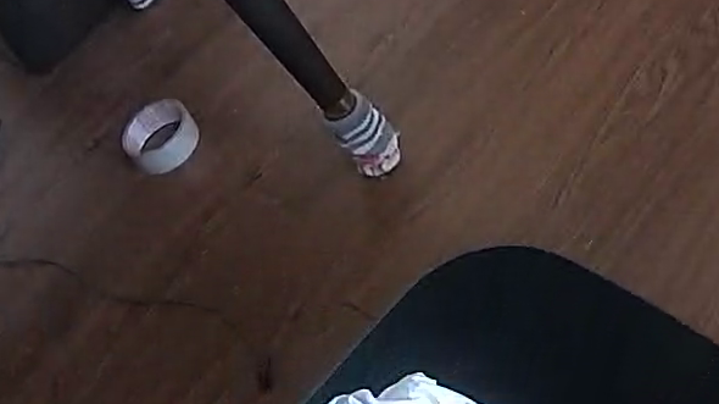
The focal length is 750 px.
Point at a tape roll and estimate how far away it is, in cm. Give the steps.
Location: (162, 134)
Opposite edges: (134, 164), (187, 111)
Size in the image = sqrt((187 - 134)**2 + (164 - 111)**2) = 75 px
Real size ~ 8.4 cm
Distance = focal length * real size / size in the image = 750 * 8.4 / 75 = 84.0 cm
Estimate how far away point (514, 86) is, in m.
0.76
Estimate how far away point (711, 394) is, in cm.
30.8
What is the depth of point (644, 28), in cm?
76.7
